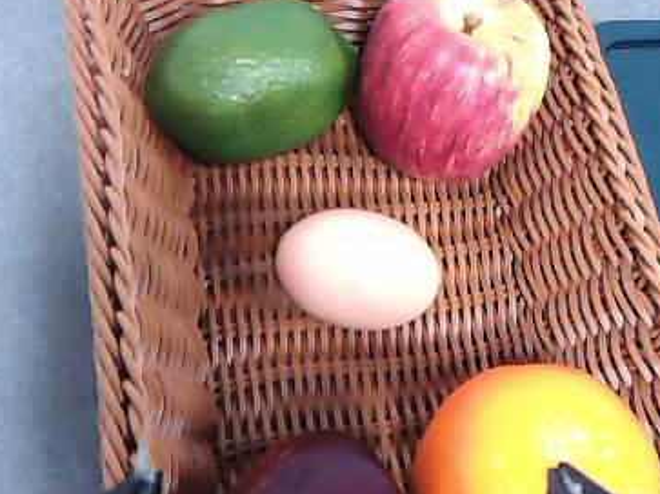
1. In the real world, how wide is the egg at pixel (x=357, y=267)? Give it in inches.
2.3 in
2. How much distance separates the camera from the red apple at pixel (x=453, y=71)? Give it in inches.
11.4 in
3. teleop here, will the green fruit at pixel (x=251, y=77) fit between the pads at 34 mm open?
No
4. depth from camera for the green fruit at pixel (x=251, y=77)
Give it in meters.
0.291 m
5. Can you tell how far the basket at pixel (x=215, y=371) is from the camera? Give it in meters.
0.302 m
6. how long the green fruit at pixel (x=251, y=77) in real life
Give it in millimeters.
80 mm
